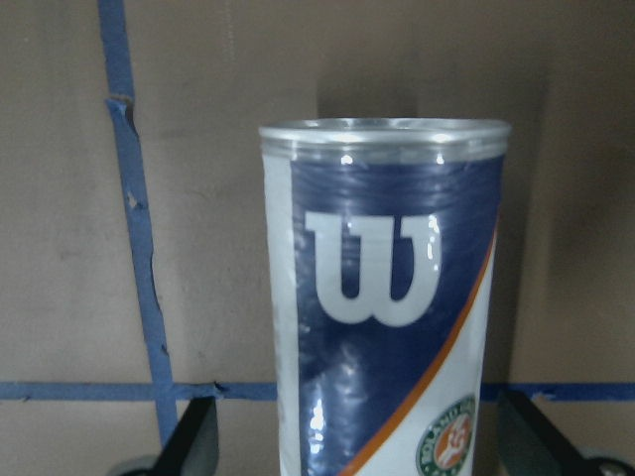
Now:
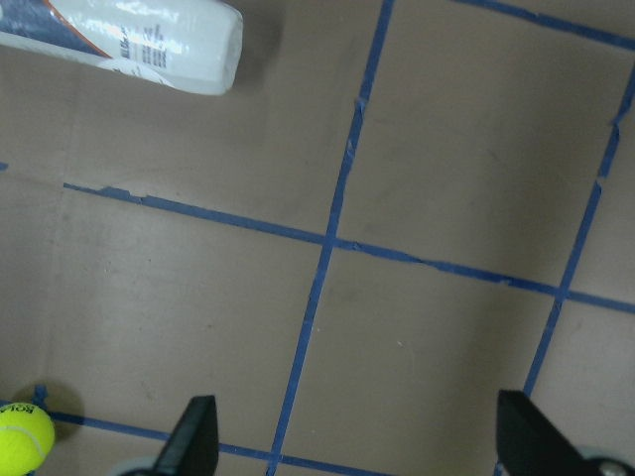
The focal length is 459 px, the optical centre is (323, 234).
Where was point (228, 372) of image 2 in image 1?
out of view
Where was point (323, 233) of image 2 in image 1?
[149, 378]
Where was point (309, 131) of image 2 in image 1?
[42, 195]
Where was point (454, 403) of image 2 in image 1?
out of view
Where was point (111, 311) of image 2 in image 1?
out of view
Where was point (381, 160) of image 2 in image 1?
[209, 216]
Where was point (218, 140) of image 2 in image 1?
out of view
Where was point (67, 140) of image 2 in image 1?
out of view
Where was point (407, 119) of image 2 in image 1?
[234, 116]
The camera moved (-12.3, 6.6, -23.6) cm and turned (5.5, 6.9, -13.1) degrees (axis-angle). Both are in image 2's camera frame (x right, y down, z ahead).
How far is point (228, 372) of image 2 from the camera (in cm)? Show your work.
Match in image 1: out of view, so can't triangulate
Depth by eye ≈ 45.9 cm
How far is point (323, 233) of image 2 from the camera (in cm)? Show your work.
Match in image 1: (149, 378)
Lens distortion: small
With the camera's turn undone = (149, 378) rotated by (-5.5, -6.9, 13.1) degrees = (39, 384)
Disparity in x = 39 − 323 = -284 px
Pixels from centre = 39 − 323 = -284 px
Depth = (focal length × move right − pixels from centre × move ahead) / disparity = (459 × (-12.3) − (-284) × (-23.6)) / (-284) = (-5645.7 − 6702.4) / (-284) = -12348.1 / (-284) = 43.5 cm
